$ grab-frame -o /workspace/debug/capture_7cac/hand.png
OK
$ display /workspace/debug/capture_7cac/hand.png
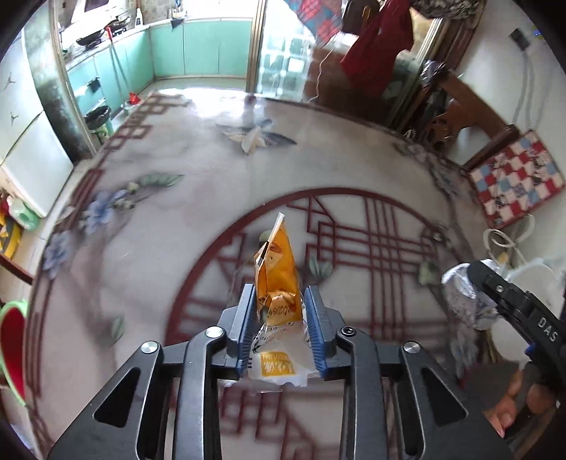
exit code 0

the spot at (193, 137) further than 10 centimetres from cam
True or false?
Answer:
true
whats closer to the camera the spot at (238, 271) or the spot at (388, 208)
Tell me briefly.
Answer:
It's the spot at (238, 271).
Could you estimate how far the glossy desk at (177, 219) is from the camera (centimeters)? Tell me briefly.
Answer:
Roughly 22.6 centimetres from the viewpoint.
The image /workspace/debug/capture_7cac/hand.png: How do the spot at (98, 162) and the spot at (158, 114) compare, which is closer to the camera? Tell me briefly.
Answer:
The spot at (98, 162), by the look of it.
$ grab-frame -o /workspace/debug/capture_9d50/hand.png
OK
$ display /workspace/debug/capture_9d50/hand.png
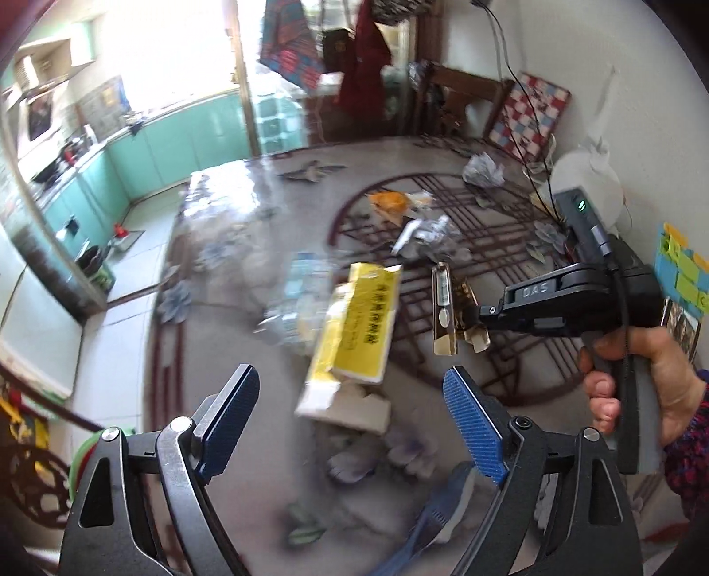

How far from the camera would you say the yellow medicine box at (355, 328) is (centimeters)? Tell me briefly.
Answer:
Roughly 20.4 centimetres.
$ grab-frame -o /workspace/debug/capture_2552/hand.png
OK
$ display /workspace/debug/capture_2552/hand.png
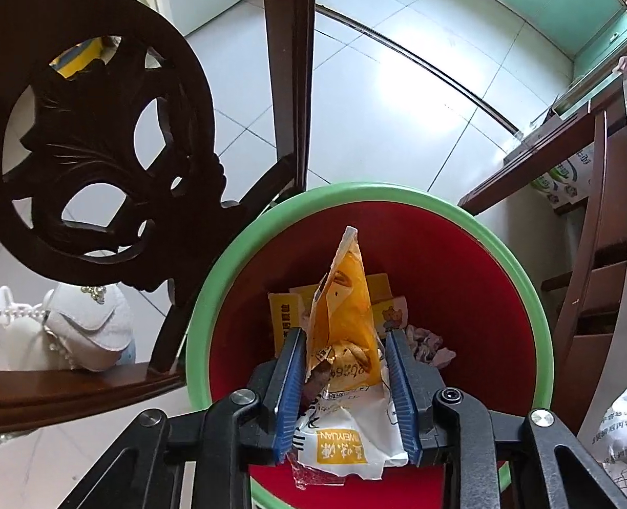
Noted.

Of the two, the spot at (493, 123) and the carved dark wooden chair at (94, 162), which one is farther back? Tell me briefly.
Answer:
I'd go with the spot at (493, 123).
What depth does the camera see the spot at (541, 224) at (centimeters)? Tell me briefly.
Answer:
Roughly 97.8 centimetres from the viewpoint.
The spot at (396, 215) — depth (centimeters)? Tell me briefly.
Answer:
The depth is 21.6 centimetres.
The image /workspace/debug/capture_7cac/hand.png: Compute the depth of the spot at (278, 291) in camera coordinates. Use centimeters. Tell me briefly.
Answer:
That's 10.1 centimetres.
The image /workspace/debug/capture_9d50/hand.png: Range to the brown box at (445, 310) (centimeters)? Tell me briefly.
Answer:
Depth: 22.3 centimetres.
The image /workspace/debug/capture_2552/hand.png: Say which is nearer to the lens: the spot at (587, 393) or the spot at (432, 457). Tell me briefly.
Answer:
the spot at (432, 457)
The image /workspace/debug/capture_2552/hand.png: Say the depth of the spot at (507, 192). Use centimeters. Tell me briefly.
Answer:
That's 72.0 centimetres.
